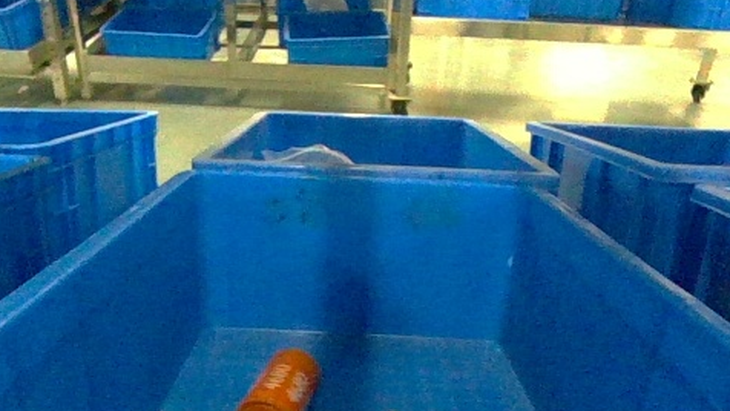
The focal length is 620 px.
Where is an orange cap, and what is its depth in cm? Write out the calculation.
Location: (279, 397)
Edges: (250, 387), (307, 410)
Size in pixels = √((307 - 250)² + (410 - 387)²) = 61 px
Actual size ≈ 4.5 cm
Distance from the camera = focal length · actual size / size in pixels = 620 · 4.5 / 61 = 45.7 cm
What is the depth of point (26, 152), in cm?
62.6
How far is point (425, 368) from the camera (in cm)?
55.7
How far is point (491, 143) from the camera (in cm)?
80.6
